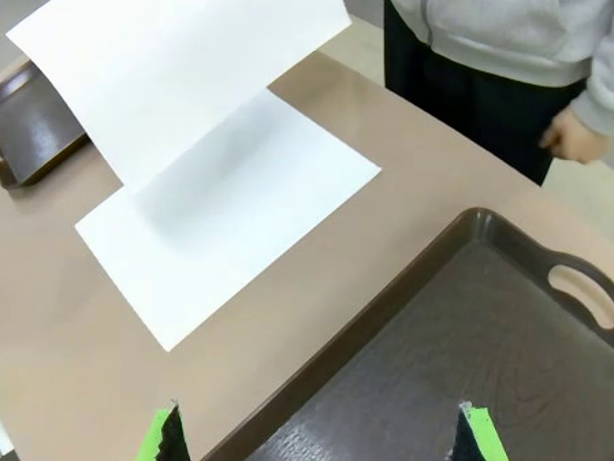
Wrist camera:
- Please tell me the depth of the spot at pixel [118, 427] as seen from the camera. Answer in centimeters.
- approx. 44.7 cm
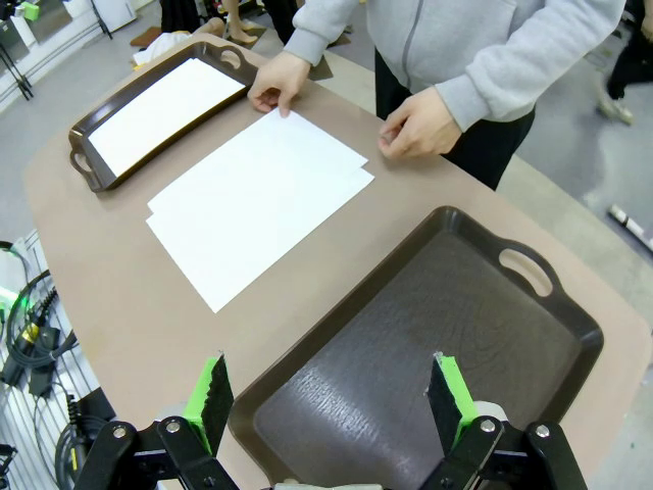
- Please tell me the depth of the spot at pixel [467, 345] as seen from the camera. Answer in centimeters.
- approx. 39.0 cm
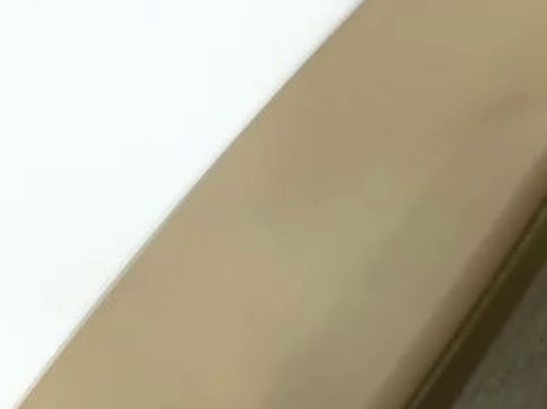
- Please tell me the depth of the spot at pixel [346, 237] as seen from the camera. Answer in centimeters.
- approx. 26.0 cm
